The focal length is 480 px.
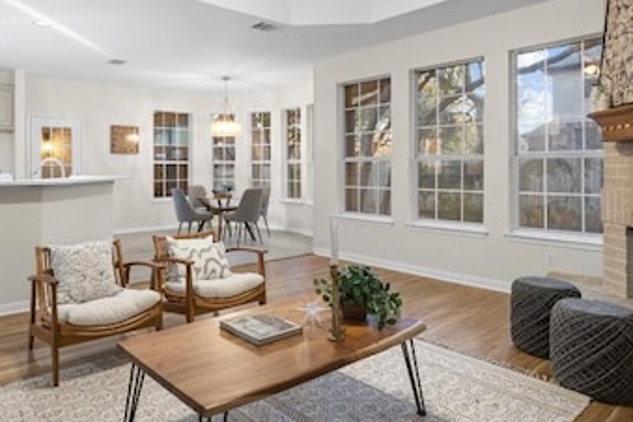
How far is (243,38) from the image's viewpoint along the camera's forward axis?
16.7ft

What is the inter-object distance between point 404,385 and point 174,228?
6606 mm

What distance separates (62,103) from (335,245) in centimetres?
692

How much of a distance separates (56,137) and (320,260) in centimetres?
476

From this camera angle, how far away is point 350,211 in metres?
6.31

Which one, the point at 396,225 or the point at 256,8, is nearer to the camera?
the point at 256,8

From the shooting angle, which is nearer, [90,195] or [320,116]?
[90,195]

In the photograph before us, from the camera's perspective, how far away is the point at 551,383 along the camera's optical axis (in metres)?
2.89

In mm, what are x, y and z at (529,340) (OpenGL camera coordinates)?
(1344, -813, -3309)

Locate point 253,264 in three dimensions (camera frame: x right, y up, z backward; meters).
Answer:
(-0.79, -0.61, -5.69)

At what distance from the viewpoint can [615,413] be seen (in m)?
2.62

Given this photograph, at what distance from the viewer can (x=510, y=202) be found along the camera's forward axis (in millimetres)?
4741

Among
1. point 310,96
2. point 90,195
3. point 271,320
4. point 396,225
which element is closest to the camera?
point 271,320

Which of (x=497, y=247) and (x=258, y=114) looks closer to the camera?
(x=497, y=247)

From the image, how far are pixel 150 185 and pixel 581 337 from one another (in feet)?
24.2

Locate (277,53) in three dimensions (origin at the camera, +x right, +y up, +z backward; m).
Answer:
(-0.52, 2.02, -5.85)

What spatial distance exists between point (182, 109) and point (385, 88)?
4.52 m

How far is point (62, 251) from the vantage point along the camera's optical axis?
284 cm

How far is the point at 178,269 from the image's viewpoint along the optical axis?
3.36m

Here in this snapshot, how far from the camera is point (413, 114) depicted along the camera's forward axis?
5427 millimetres

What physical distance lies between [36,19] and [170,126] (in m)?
4.39

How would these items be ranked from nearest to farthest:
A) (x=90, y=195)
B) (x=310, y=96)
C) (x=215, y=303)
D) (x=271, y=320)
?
(x=271, y=320)
(x=215, y=303)
(x=90, y=195)
(x=310, y=96)

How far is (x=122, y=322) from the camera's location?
2.74 meters
